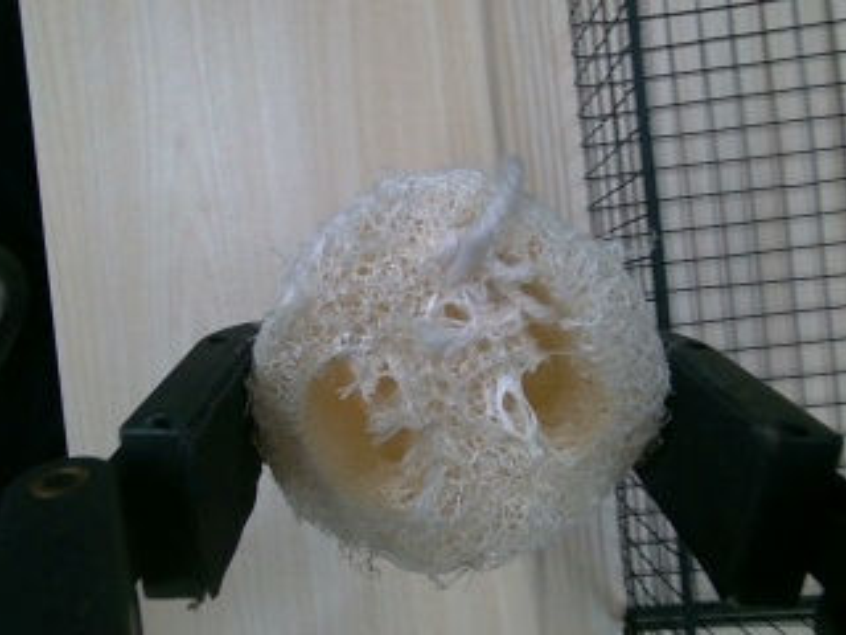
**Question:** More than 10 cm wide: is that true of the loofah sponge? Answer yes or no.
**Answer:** no

